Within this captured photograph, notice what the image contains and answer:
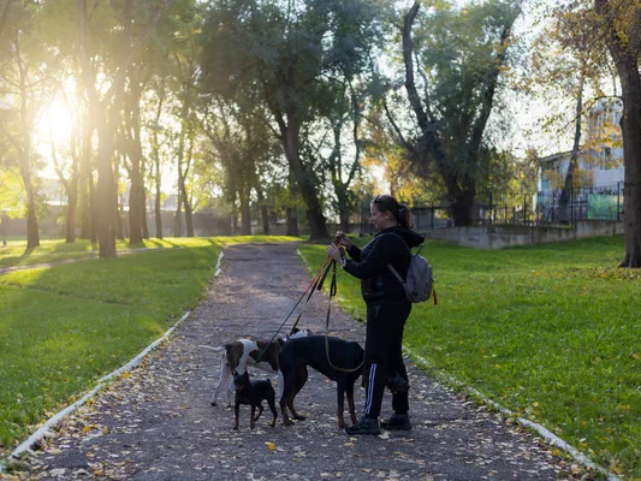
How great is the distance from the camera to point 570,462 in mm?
6258

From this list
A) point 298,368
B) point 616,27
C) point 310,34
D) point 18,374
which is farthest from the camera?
point 310,34

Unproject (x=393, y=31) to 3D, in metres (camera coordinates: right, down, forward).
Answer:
(4.16, -11.85, 42.96)

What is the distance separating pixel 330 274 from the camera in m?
25.7

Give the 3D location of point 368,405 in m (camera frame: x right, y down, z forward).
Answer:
(0.45, 1.54, 7.04)

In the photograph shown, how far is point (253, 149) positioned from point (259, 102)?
3158 mm

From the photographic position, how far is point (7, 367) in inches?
395

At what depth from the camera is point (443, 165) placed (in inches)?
1528

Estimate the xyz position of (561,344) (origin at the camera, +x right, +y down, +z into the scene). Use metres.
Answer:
(3.49, 1.51, 11.03)

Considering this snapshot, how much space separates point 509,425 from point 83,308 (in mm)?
11780

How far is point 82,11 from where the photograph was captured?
2798 centimetres

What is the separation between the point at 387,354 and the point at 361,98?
32.8m

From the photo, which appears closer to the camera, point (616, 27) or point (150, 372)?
point (150, 372)

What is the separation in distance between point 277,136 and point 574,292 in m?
26.5

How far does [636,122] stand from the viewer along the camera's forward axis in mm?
21118

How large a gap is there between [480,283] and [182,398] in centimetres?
1365

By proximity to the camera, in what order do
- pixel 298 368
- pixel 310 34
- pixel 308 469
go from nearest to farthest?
pixel 308 469, pixel 298 368, pixel 310 34

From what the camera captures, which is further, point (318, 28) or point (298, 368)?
point (318, 28)

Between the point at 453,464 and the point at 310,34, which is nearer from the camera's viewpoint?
the point at 453,464

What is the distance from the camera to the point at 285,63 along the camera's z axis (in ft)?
123

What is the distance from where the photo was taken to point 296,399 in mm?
8723

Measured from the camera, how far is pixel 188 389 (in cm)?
947

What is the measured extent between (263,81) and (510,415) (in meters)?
31.8
